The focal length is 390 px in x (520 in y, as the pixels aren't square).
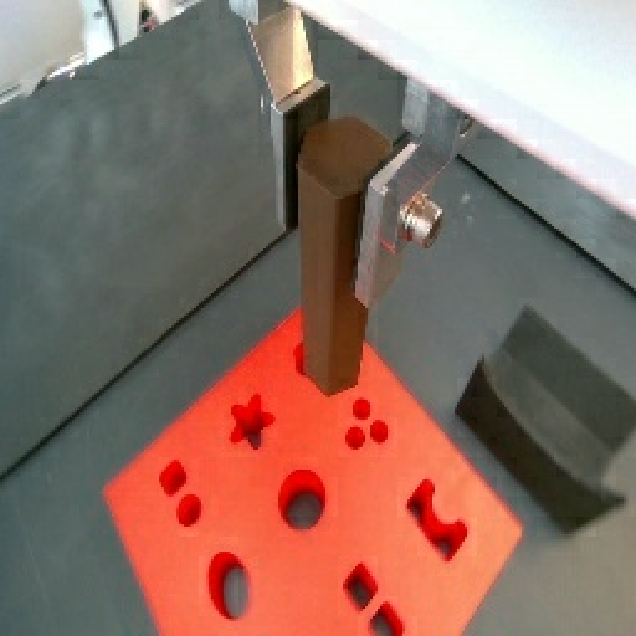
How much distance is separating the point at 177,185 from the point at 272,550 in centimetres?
29.1

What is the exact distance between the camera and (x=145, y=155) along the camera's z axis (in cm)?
39.5

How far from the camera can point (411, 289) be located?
1.445 ft

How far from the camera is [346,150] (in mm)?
135

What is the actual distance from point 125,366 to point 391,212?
1.202ft

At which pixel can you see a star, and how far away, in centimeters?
(252, 421), 34.5 centimeters

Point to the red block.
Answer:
(311,500)

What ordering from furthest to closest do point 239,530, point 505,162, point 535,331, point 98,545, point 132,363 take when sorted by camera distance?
point 505,162 > point 132,363 > point 535,331 > point 98,545 > point 239,530

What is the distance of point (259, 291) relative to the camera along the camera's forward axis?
1.465 ft

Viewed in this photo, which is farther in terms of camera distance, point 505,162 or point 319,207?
point 505,162

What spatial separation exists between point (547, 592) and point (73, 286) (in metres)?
0.463

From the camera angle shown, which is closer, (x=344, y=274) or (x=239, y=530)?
(x=344, y=274)

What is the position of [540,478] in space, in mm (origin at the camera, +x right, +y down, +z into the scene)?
(189, 97, 317)

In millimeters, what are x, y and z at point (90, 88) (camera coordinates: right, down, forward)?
(-210, -167, 368)

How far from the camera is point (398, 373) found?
39.5 cm

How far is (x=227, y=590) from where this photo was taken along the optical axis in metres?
0.309

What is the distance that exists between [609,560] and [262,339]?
0.341m

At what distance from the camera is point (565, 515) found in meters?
0.313

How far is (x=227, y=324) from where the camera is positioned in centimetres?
42.9
